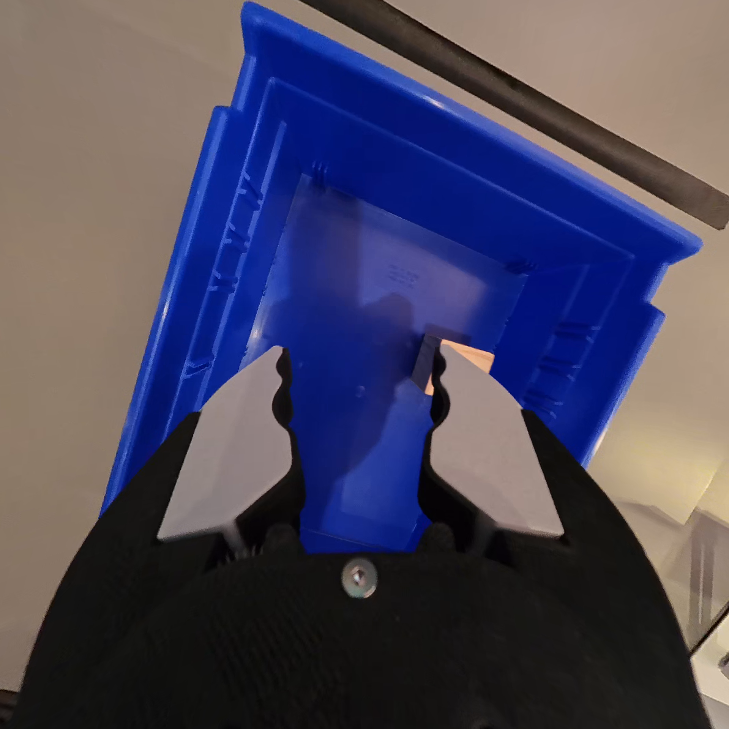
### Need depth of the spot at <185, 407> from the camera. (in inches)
6.6

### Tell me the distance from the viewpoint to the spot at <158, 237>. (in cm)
20.9

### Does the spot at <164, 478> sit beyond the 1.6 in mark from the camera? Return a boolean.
true

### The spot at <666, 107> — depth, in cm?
22.5

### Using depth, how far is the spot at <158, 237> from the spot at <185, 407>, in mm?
125

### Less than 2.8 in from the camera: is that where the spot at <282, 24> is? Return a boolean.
false

